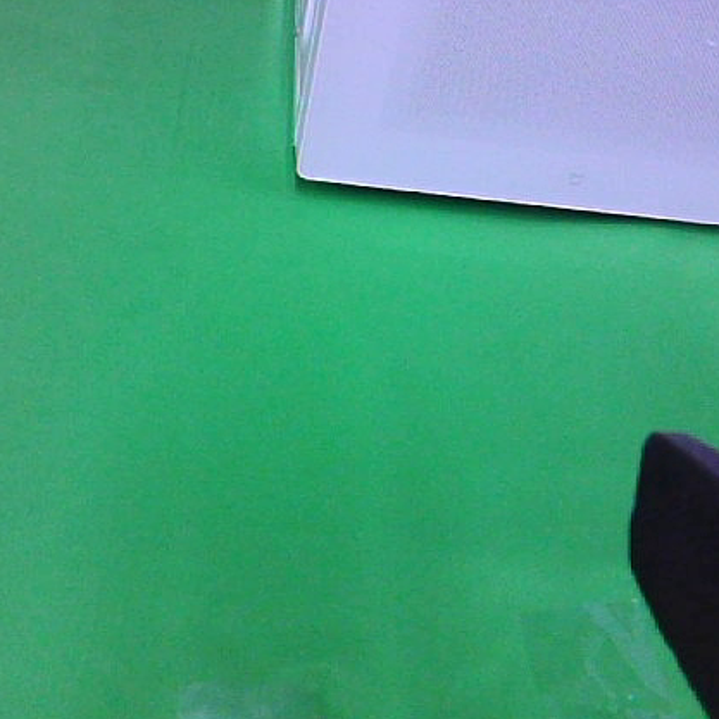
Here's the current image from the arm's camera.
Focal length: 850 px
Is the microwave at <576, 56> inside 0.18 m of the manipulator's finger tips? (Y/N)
N.

